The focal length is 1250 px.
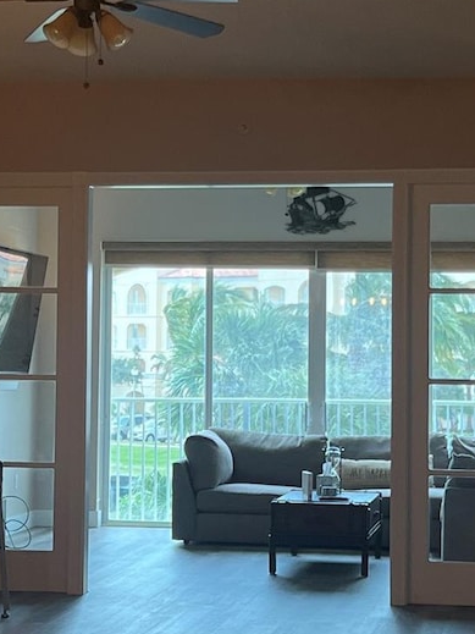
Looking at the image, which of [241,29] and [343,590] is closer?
[241,29]

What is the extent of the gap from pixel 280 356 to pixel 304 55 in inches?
163

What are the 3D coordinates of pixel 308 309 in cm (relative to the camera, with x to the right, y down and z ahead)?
(56, -6, 996)

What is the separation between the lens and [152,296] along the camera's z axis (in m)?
10.2

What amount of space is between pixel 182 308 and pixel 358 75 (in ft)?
12.7

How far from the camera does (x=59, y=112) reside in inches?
274

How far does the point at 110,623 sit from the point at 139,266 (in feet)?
13.7

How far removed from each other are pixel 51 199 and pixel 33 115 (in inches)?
19.1

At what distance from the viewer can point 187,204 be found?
9960mm

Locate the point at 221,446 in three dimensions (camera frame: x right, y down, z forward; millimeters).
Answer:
(-115, 940, 9147)

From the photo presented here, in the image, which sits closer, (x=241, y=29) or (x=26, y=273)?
(x=241, y=29)

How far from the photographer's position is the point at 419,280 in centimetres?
675

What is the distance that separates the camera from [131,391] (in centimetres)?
1024

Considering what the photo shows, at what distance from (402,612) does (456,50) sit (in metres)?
2.87

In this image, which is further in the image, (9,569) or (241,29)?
(9,569)

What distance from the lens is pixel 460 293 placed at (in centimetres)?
673

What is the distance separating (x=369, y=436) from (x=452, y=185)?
10.5 feet

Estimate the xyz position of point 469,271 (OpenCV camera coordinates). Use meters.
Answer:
(1.24, -0.24, 6.68)

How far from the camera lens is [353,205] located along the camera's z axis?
9.78 meters

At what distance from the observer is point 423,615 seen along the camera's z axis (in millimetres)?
6458

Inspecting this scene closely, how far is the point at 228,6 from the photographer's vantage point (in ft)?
17.5
